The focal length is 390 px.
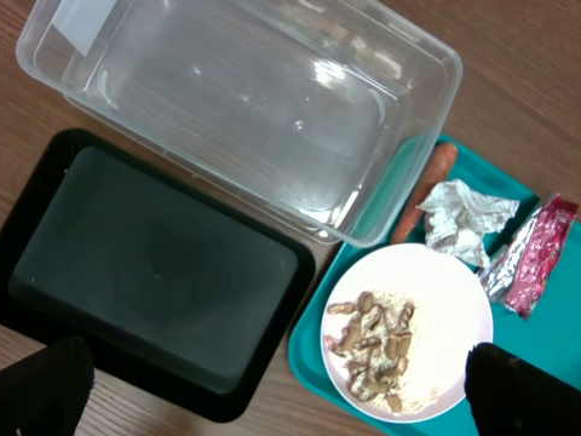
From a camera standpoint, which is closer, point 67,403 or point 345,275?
point 67,403

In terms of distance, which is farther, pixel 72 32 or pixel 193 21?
pixel 193 21

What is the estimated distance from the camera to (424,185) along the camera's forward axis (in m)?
0.404

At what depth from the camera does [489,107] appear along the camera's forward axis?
44.7 centimetres

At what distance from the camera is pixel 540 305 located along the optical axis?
45.2 cm

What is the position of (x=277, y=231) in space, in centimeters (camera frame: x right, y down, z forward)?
(-1.3, 1.4, 40.6)

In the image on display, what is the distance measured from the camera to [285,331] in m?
0.402

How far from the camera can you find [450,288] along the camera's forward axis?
16.53 inches

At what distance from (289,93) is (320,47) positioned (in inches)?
2.27

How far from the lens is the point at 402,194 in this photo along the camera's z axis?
32.7cm

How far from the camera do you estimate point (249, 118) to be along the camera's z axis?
1.322 ft

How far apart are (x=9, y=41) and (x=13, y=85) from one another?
43mm

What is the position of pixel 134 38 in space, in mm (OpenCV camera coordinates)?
(-155, -179, 387)

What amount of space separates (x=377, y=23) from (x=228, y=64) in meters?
0.154

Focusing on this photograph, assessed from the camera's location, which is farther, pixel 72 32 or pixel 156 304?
pixel 156 304

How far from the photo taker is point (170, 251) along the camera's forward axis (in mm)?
390

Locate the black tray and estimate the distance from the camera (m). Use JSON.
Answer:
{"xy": [145, 279], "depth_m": 0.386}

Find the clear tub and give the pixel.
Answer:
(424, 121)

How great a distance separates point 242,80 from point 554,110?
0.360 metres
